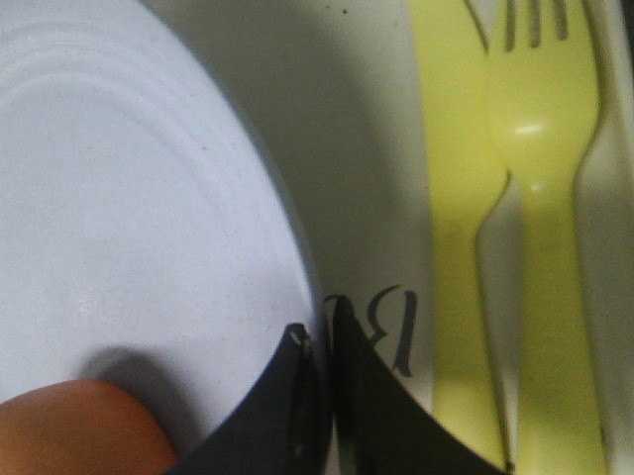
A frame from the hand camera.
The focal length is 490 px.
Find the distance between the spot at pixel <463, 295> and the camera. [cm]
14.0 centimeters
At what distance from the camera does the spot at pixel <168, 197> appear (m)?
0.142 meters
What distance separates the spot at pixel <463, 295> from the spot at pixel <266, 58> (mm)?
108 millimeters
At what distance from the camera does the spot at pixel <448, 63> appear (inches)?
5.6 inches
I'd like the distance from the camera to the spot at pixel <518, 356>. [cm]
13.4 centimeters
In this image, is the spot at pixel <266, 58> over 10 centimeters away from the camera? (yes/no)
yes
